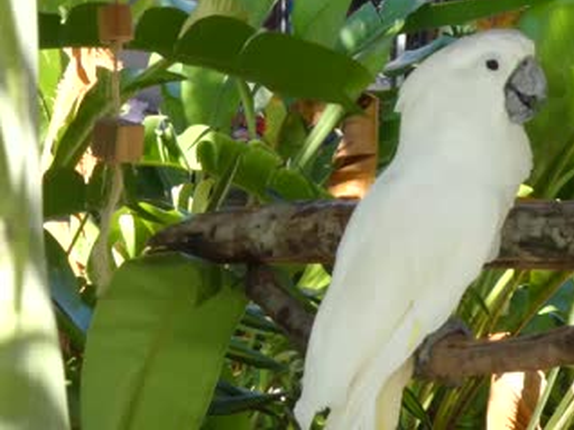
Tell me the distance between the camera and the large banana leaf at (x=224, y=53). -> About 206 centimeters.
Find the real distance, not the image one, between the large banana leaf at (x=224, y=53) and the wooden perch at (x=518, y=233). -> About 37 centimeters.
